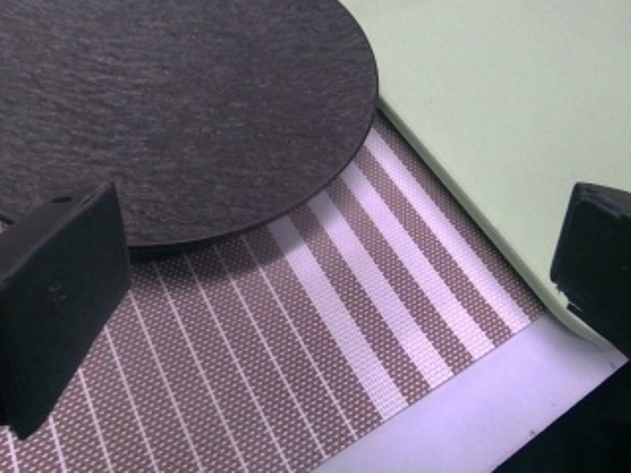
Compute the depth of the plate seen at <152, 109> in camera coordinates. 8.2 inches.
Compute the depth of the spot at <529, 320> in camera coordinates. 7.2 inches.
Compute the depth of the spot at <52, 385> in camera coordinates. 2.6 inches.
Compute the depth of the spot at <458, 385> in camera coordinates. 6.5 inches.
